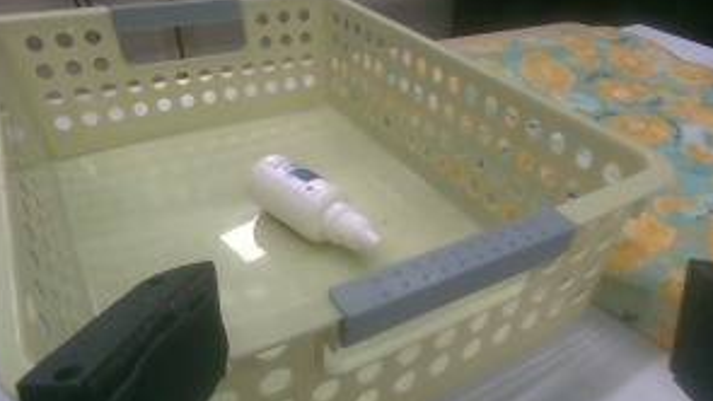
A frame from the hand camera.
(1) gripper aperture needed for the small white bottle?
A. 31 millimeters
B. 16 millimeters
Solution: A
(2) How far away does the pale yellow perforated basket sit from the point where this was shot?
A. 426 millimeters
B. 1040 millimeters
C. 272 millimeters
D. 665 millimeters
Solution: C
